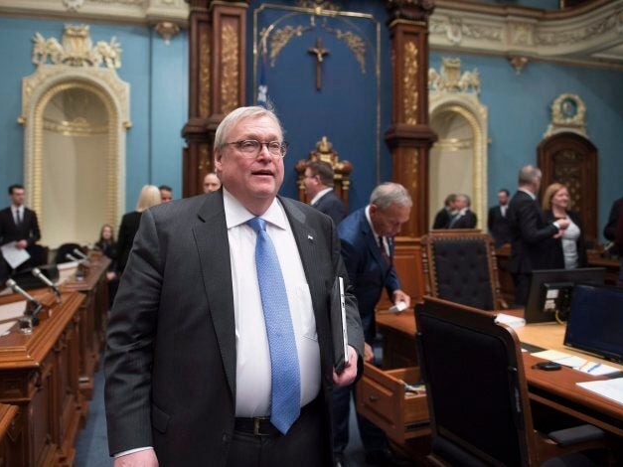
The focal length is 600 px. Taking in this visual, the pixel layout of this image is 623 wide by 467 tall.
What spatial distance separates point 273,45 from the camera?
504 centimetres

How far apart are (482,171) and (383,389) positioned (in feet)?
26.8

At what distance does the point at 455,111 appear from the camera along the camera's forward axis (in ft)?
33.8

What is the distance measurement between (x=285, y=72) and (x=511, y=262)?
7.95 feet

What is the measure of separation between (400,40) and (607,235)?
2526 millimetres

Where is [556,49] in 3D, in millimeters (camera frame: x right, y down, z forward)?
(4274, -3210, 10395)

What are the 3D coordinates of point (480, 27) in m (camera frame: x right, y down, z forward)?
(2.89, -3.53, 10.21)

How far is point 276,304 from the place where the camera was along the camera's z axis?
1.49 metres

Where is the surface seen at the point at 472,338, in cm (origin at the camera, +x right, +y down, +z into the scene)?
(47, 31, 174)

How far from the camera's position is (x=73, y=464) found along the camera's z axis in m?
2.94

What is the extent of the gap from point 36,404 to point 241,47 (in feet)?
11.0

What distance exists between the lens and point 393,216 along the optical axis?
277cm

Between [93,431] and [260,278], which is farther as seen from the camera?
[93,431]

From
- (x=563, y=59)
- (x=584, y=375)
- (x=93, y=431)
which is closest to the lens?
(x=584, y=375)

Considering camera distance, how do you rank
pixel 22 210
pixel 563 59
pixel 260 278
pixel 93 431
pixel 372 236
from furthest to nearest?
pixel 563 59
pixel 22 210
pixel 93 431
pixel 372 236
pixel 260 278

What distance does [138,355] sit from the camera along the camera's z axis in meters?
1.44

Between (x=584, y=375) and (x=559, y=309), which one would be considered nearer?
(x=584, y=375)

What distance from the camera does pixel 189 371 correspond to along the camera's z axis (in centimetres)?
142

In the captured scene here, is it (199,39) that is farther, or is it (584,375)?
(199,39)

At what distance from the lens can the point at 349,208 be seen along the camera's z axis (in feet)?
17.5

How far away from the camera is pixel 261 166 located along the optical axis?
1.51m

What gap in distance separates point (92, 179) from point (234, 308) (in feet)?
28.0

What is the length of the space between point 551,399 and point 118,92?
7.96 metres
